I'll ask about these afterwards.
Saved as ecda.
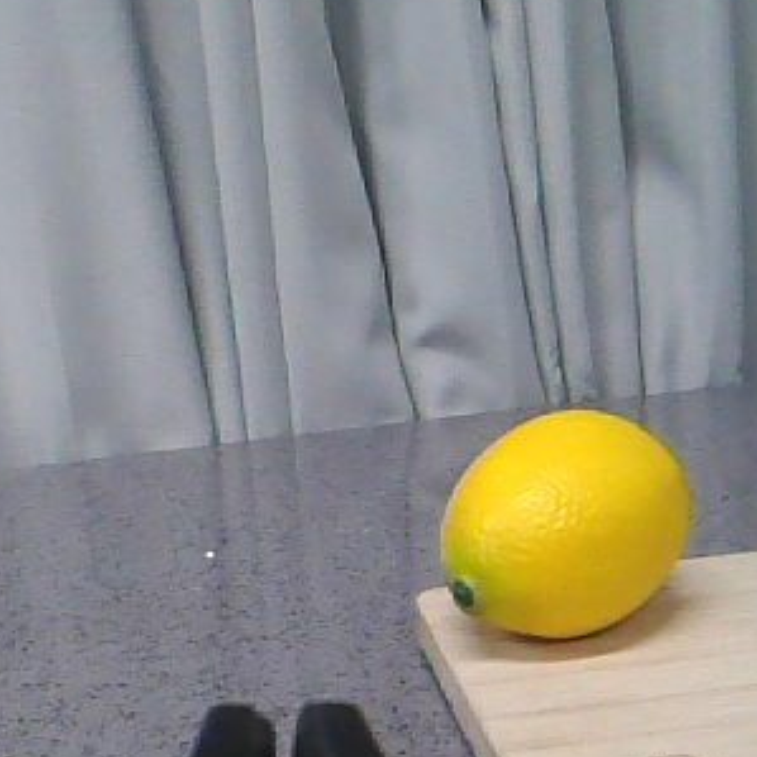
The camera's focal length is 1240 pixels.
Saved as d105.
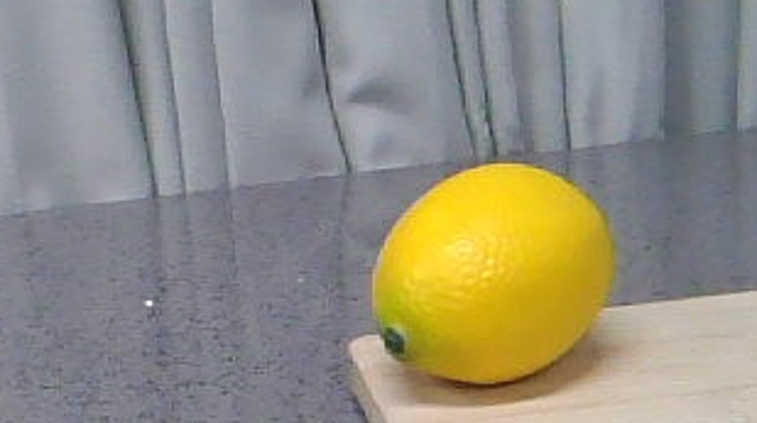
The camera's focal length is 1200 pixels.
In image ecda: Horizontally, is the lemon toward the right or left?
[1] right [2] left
1

